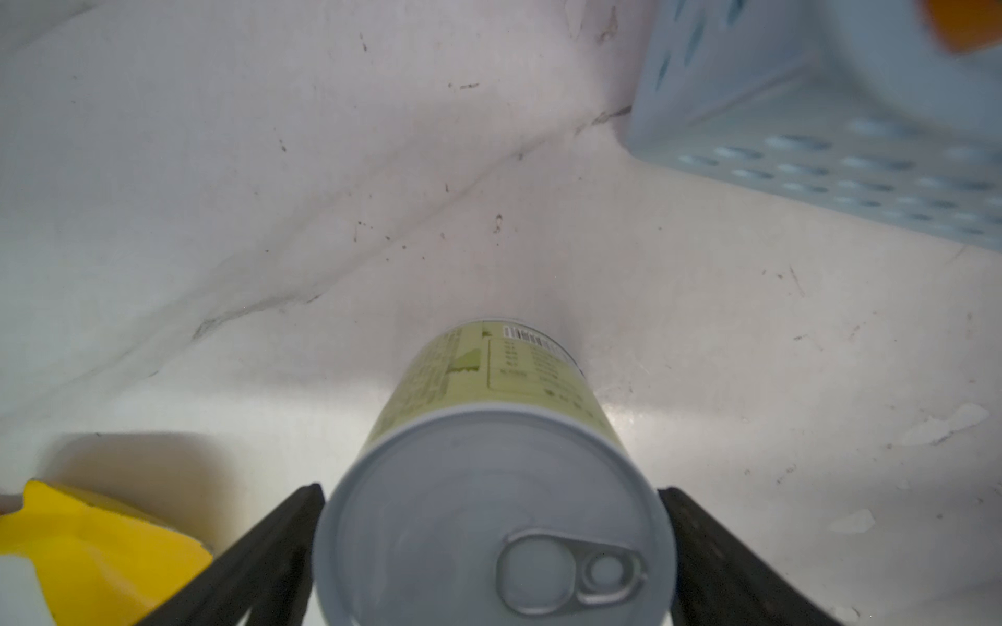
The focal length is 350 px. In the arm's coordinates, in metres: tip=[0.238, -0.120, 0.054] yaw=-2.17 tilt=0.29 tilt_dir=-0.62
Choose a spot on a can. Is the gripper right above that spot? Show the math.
Can: at (496, 518)
Where the gripper would land: (492, 507)
Offset right in the image: about 0.001 m
Offset up in the image: about 0.015 m (measured parallel to the ground, though from here the point appears below the landing spot)
Image right, in the arm's axes = (cos(yaw), sin(yaw)) = (cos(-2.17), sin(-2.17)) = (-0.564, -0.826)
Image up, in the arm's axes = (-sin(yaw), cos(yaw)) = (0.826, -0.564)
Move = offset right * image right + offset up * image up = 0.001 * (-0.564, -0.826) + 0.015 * (0.826, -0.564) = (0.012, -0.009) m
Goal = tip + move = (0.238, -0.120) + (0.012, -0.009) = (0.250, -0.129) m
Length of the move = sqrt(0.012^2 + (-0.009)^2) = 0.015 m
Lined up (within 0.02 m)? 0.015 < 0.02, so yes
